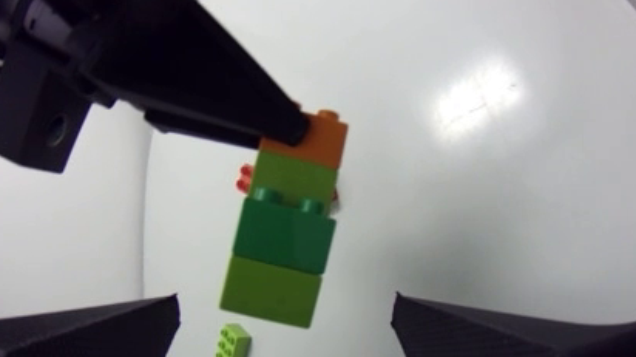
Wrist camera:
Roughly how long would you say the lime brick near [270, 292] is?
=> Looks like 0.030 meters.
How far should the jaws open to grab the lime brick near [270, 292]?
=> About 0.018 meters.
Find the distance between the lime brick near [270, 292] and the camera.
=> About 0.112 meters.
